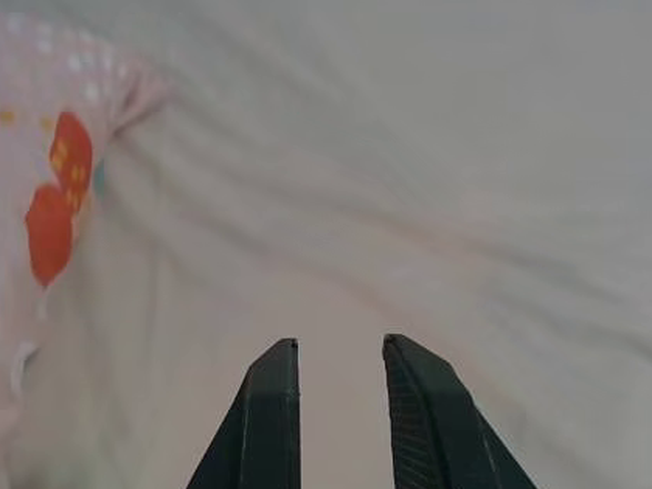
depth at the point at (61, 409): 384 millimetres
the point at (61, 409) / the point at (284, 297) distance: 173 millimetres
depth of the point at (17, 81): 396 millimetres
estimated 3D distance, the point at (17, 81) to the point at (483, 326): 367 millimetres
